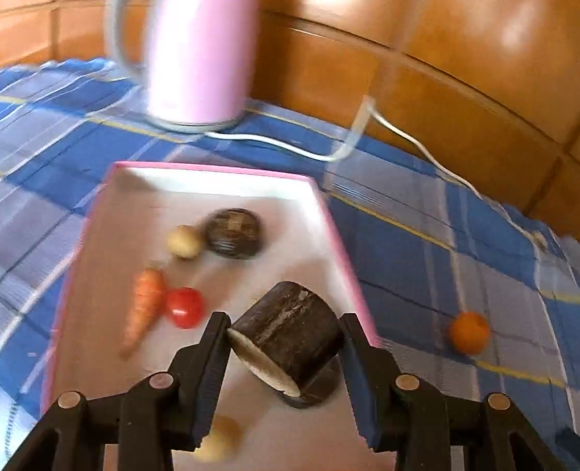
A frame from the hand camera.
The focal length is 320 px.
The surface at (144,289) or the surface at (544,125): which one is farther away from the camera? The surface at (544,125).
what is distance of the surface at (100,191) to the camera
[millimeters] 215 millimetres.
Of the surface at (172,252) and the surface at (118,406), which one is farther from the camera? The surface at (172,252).
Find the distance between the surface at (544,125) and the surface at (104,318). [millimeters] 682 millimetres.
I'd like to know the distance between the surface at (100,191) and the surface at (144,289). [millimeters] 95 millimetres.
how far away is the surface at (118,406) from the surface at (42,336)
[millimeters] 143 millimetres.
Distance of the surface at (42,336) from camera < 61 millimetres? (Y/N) N.
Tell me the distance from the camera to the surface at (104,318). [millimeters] 176 millimetres.
